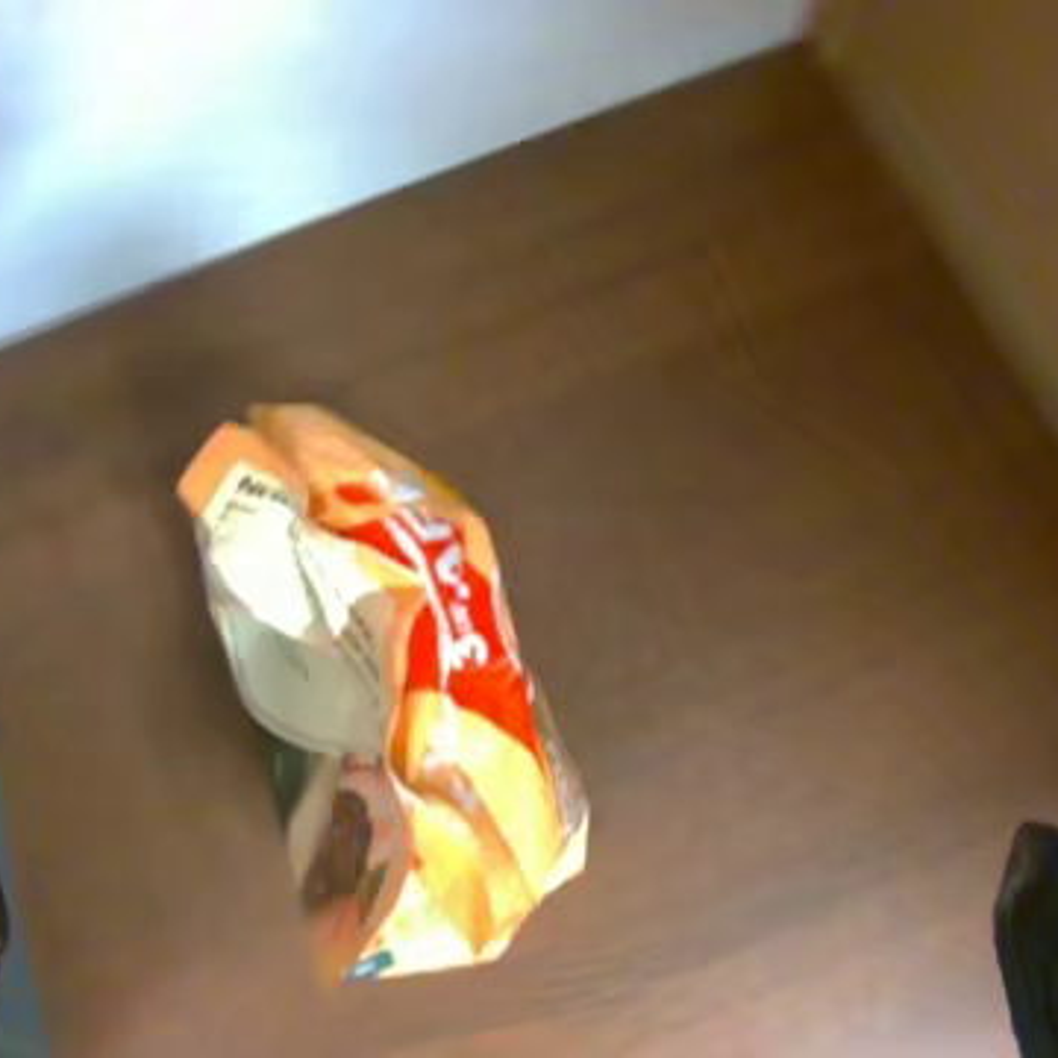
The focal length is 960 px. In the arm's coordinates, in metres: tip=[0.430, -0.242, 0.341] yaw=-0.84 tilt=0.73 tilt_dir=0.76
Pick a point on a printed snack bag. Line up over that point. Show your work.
Printed snack bag: at (424, 783)
Spot straight below the gripper: (529, 839)
Error right in the image ≈ -0.031 m
Error up in the image ≈ 0.016 m
Image right, in the arm's axes = (cos(yaw), sin(yaw)) = (cos(-0.84), sin(-0.84)) = (0.667, -0.745)
Image up, in the arm's axes = (-sin(yaw), cos(yaw)) = (0.745, 0.667)
Move = error right × image right + error up × image up = -0.031 × (0.667, -0.745) + 0.016 × (0.745, 0.667) = (-0.009, 0.034) m
Target = tip + move = (0.430, -0.242) + (-0.009, 0.034) = (0.421, -0.208) m
Distance to move = √((-0.009)² + 0.034²) = 0.035 m
Lined up before the move (within 0.02 m)? 0.035 ≥ 0.02, so no
